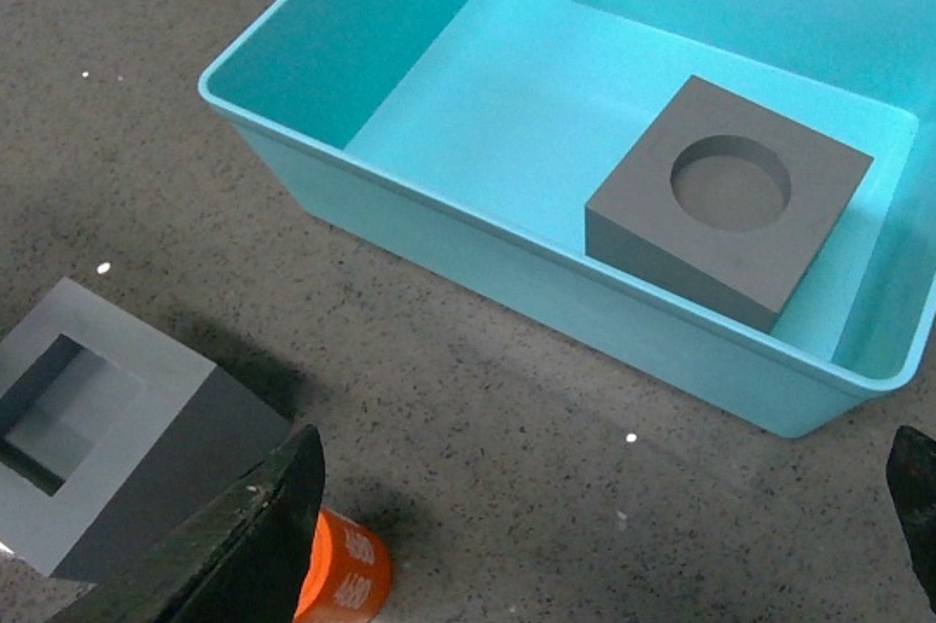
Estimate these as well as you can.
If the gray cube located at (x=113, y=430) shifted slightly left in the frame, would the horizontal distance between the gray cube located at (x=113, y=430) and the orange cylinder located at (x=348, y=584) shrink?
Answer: no
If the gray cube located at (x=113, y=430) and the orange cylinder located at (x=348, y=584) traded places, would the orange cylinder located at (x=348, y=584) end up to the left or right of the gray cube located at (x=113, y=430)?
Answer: left
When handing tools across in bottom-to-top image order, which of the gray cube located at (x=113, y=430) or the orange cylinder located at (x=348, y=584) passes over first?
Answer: the orange cylinder
